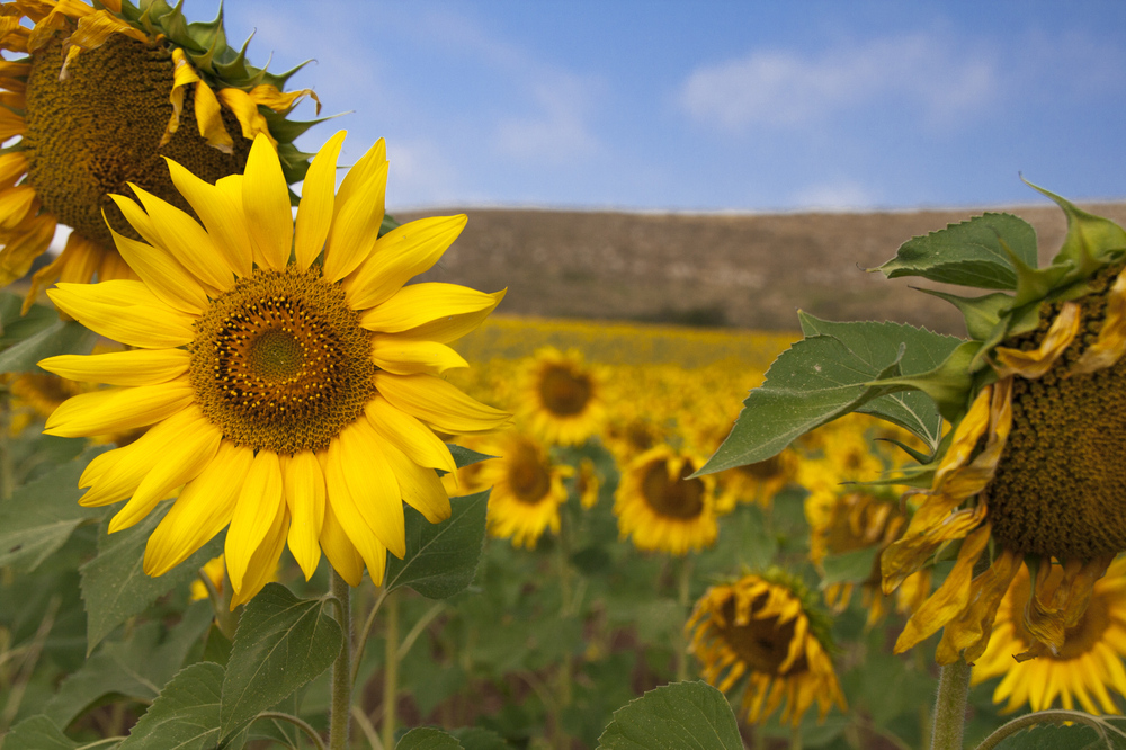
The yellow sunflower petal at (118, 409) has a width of 1.9 cm.
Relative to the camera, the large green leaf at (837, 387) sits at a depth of 33.6 cm.
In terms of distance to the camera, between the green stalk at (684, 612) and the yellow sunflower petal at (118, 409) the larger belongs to the green stalk.
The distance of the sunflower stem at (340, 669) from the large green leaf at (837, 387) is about 27.3 cm.
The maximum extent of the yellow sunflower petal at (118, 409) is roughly 6.7 cm.
